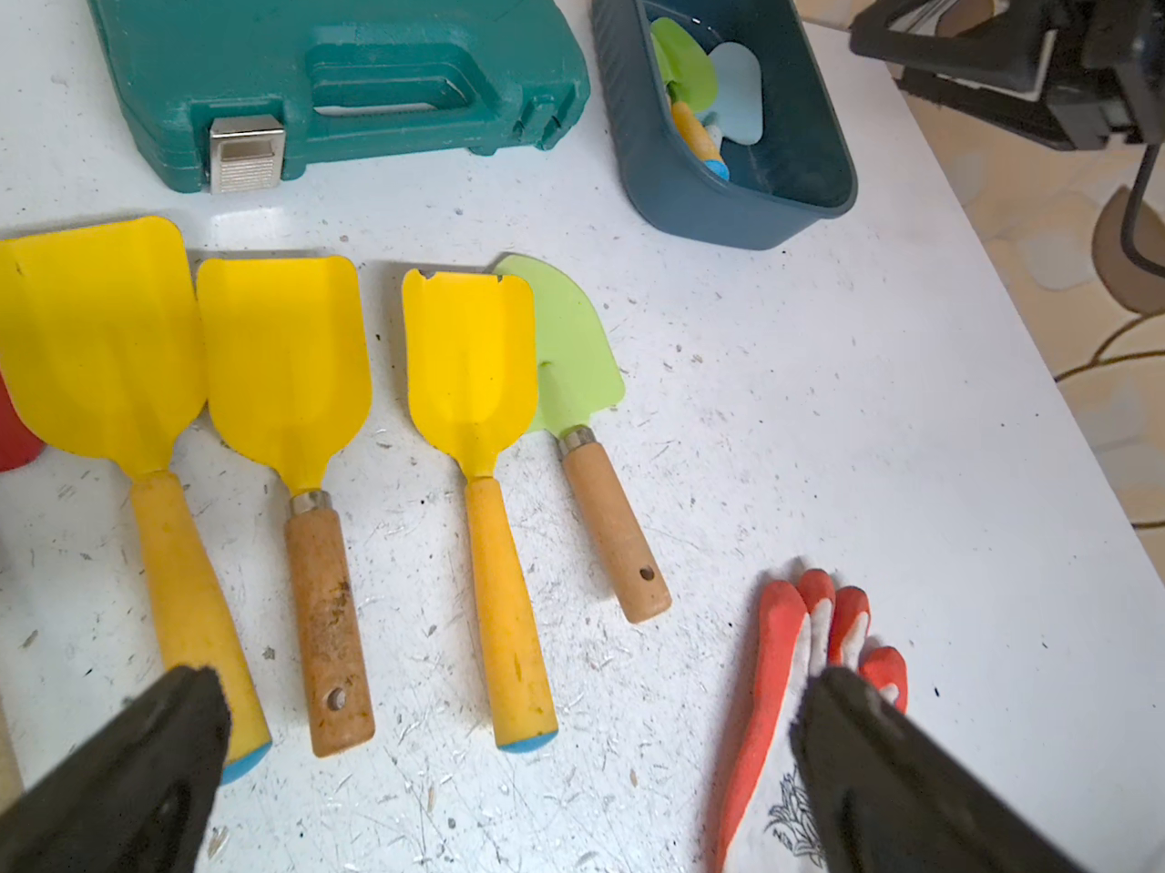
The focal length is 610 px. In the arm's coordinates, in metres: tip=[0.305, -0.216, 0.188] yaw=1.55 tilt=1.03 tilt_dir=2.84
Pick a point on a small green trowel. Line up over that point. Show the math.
Small green trowel: pixel (578, 367)
Going straight down, the gripper lands at: (334, 702)
Offset right in the picture ≈ 0.114 m
Offset up in the picture ≈ 0.152 m
Picture right, in the arm's axes = (cos(yaw), sin(yaw)) = (cos(1.55), sin(1.55)) = (0.021, 1.000)
Picture up, in the arm's axes = (-sin(yaw), cos(yaw)) = (-1.000, 0.021)
Move = offset right × picture right + offset up × picture up = 0.114 × (0.021, 1.000) + 0.152 × (-1.000, 0.021) = (-0.150, 0.117) m
Goal = tip + move = (0.305, -0.216) + (-0.150, 0.117) = (0.155, -0.099) m
Length of the move = √((-0.150)² + 0.117²) = 0.190 m
Lined up before moving (within 0.02 m)? 0.190 ≥ 0.02, so no
